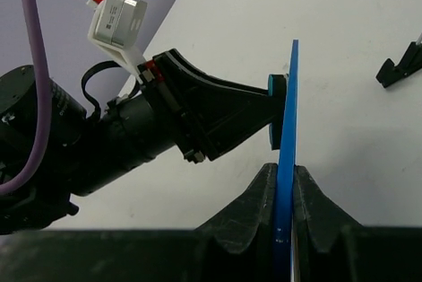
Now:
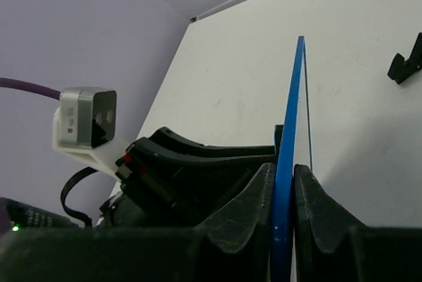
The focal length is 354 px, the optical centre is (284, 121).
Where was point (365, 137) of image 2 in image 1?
[347, 134]
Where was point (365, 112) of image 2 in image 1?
[349, 110]
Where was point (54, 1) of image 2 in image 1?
out of view
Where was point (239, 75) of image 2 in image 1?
[227, 56]
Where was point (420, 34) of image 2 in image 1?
[412, 43]
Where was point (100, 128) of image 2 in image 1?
moved
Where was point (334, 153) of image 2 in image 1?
[315, 145]
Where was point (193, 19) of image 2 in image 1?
out of view
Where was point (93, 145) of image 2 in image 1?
moved
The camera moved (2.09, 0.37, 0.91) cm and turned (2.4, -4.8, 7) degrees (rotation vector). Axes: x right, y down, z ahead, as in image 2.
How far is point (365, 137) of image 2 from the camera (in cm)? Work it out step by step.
Match in image 1: (347, 134)
Lens distortion: small
With the camera's turn undone = (347, 134) rotated by (-2.4, 4.8, -7) degrees = (380, 139)
Shift in x = 380 − 365 = 15 px
Pixels from centre = 380 − 284 = 96 px
Depth = (focal length × move right − pixels from centre × move ahead) ÷ shift = (354 × 2.09 − 96 × 0.91) ÷ 15 = (739.86 − 87.36) ÷ 15 = 652.5 ÷ 15 = 43.5 cm
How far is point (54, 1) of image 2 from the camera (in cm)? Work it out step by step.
Match in image 1: out of view, so can't triangulate
Estimated depth ≈ 77.5 cm
